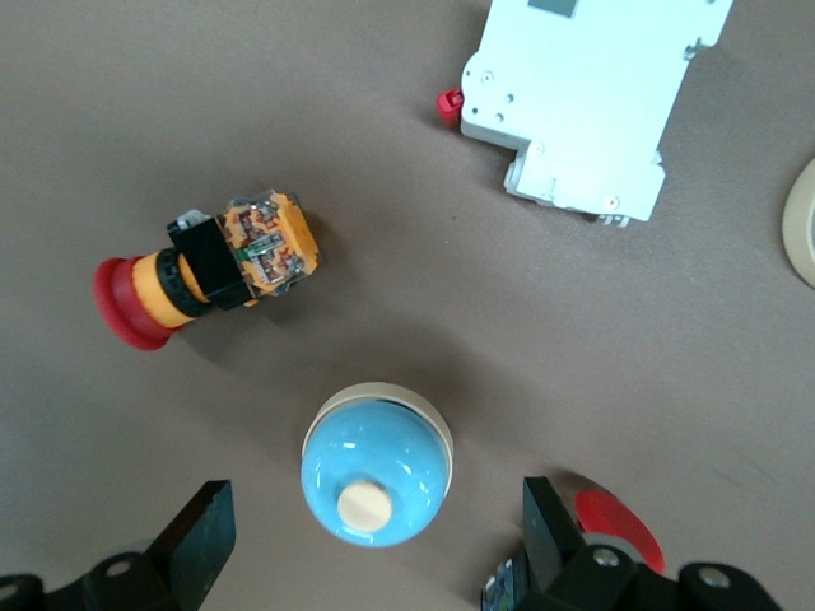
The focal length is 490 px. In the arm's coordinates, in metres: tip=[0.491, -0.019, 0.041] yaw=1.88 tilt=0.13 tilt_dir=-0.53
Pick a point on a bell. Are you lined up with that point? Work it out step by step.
Bell: pixel (375, 466)
Where the gripper would land: (384, 463)
Error right in the picture ≈ -0.003 m
Error up in the picture ≈ -0.001 m
Picture right, in the arm's axes = (cos(yaw), sin(yaw)) = (cos(1.88), sin(1.88)) = (-0.304, 0.953)
Picture up, in the arm's axes = (-sin(yaw), cos(yaw)) = (-0.953, -0.304)
Move = error right × picture right + error up × picture up = -0.003 × (-0.304, 0.953) + (-0.001) × (-0.953, -0.304) = (0.002, -0.003) m
Target = tip + move = (0.491, -0.019) + (0.002, -0.003) = (0.493, -0.022) m
Distance to move = √(0.002² + (-0.003)²) = 0.004 m
Lined up (within 0.02 m)? 0.004 < 0.02, so yes
